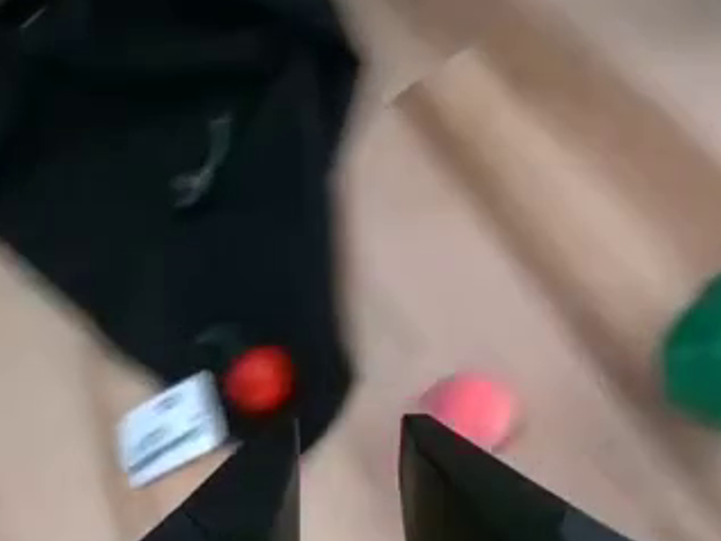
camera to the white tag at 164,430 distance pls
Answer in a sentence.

The depth at the white tag at 164,430 is 32.8 cm.

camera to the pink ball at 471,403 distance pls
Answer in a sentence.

The depth at the pink ball at 471,403 is 27.1 cm.

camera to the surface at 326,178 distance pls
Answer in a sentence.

The depth at the surface at 326,178 is 34.6 cm.

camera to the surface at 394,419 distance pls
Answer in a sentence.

The depth at the surface at 394,419 is 30.4 cm.

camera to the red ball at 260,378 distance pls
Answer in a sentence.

The depth at the red ball at 260,378 is 30.5 cm.

